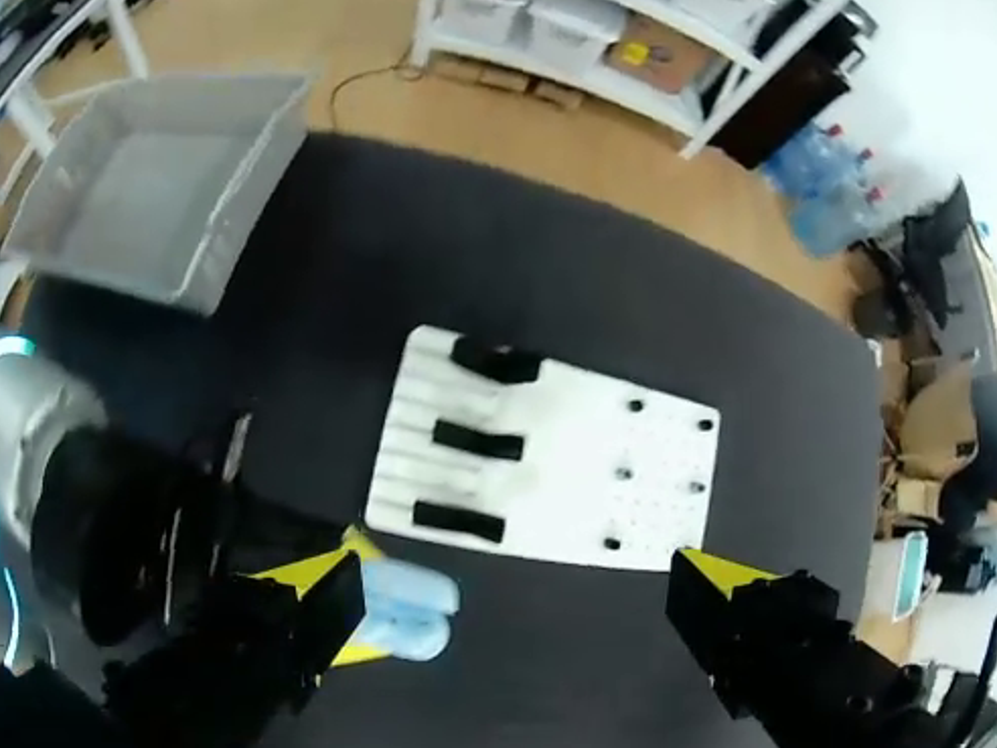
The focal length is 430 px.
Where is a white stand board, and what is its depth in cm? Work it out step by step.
Pixel: (606, 489)
Endpoints: (527, 555), (569, 365)
Size in the image = √((569 − 527)² + (555 − 365)²) = 195 px
True size ≈ 16.0 cm
Depth = focal length × true size ÷ size in the image = 430 × 16.0 ÷ 195 = 35.3 cm
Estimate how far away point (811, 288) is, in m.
1.566
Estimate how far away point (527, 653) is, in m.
0.319
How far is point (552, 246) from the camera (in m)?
0.384
